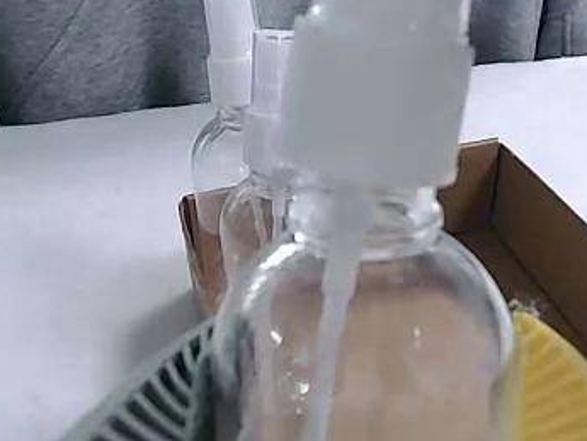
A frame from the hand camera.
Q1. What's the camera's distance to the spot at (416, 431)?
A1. 99 mm

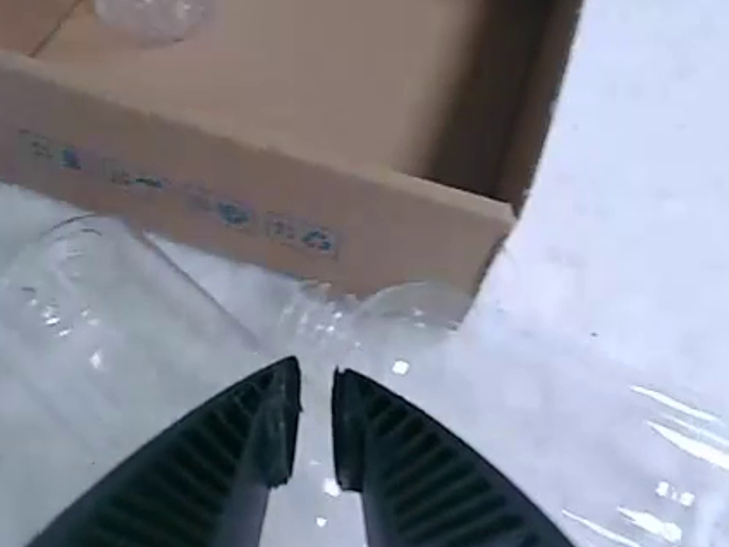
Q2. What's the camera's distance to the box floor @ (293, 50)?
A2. 261 mm

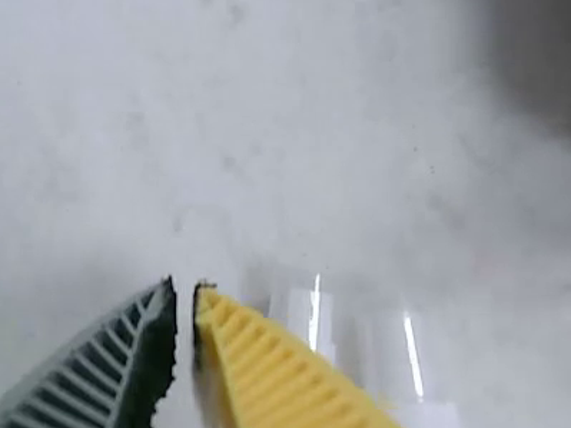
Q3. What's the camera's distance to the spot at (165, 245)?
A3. 174 mm

